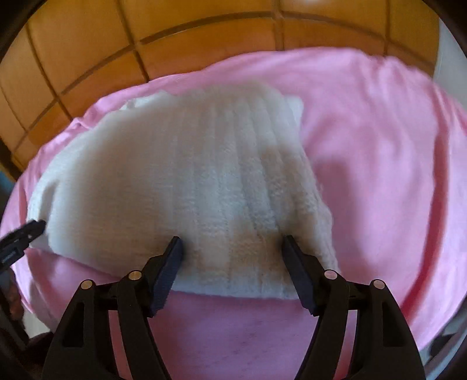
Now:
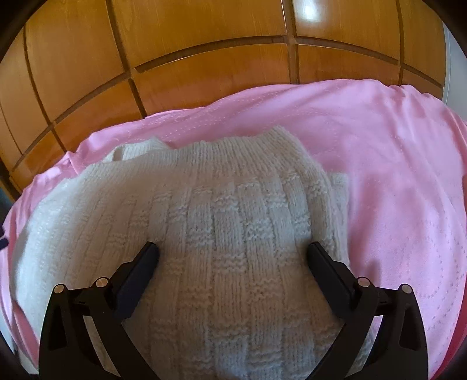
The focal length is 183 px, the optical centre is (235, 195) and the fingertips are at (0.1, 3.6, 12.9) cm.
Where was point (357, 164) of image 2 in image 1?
[324, 112]
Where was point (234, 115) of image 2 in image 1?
[226, 76]
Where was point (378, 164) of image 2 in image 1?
[342, 112]
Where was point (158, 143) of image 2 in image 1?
[166, 94]
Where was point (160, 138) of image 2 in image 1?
[167, 90]
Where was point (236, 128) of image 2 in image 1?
[228, 84]
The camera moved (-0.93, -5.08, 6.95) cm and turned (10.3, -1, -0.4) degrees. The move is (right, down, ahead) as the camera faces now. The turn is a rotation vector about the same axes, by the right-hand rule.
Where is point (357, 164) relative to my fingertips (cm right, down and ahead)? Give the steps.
Match in image 1: (324, 112)
Lens distortion: too large to triangulate
Estimated depth ≈ 17.4 cm
Right of the camera ≈ 14.0 cm
Down from the camera ≈ -3.5 cm
From the fingertips = (right, down, depth) - fingertips = (14.0, -3.5, 17.4) - (0.1, 3.6, 12.9) = (13.9, -7.1, 4.5) cm
Between the fingers? no
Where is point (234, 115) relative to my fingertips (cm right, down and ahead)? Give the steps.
Match in image 1: (226, 76)
Lens distortion: too large to triangulate
Estimated depth ≈ 27.1 cm
Right of the camera ≈ -0.2 cm
Down from the camera ≈ -12.7 cm
From the fingertips = (right, down, depth) - fingertips = (-0.2, -12.7, 27.1) - (0.1, 3.6, 12.9) = (-0.3, -16.3, 14.2) cm
Between the fingers? no
